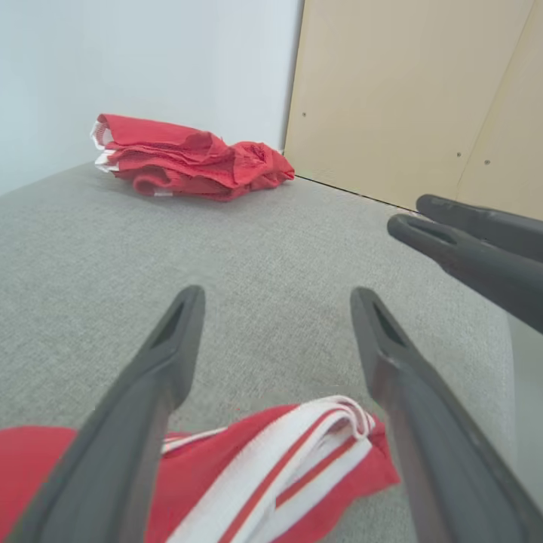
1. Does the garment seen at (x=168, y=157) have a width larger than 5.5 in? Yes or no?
No.
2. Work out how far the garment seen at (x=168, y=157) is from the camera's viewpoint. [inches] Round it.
13 in.
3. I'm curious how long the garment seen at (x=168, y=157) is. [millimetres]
202 mm.
